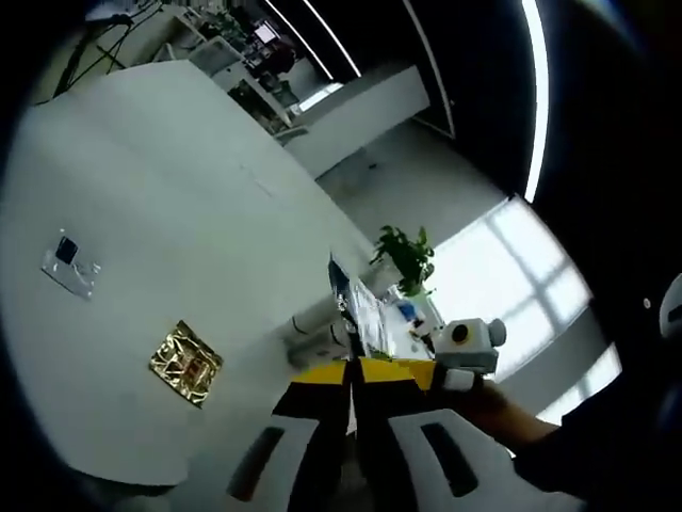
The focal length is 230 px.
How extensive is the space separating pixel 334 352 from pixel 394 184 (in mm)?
3298

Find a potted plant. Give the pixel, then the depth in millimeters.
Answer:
(405, 254), 1107 millimeters

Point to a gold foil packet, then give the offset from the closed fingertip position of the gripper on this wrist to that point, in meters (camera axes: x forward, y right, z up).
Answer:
(187,363), offset (0.033, -0.148, -0.051)

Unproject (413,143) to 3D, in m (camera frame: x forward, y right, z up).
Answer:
(3.414, 1.163, 1.933)

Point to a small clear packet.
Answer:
[69, 265]

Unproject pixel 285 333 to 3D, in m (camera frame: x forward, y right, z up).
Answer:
(0.304, -0.088, -0.110)

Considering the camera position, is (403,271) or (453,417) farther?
(403,271)

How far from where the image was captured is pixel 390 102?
2.613 metres

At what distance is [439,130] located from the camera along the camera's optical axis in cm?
315.6

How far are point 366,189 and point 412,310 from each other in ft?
8.255

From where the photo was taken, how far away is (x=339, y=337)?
0.267 m

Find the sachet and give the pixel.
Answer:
(357,320)

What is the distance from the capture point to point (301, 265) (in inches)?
19.99

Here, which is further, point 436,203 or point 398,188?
point 398,188

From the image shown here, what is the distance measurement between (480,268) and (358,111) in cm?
254.5

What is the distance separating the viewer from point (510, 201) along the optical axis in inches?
93.07

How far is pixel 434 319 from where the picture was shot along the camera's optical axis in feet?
7.673

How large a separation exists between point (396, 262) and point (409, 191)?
7.584ft

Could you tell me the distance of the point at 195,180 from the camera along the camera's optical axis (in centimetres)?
31.0

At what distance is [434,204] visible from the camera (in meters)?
2.864

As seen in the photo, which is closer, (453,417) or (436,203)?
(453,417)
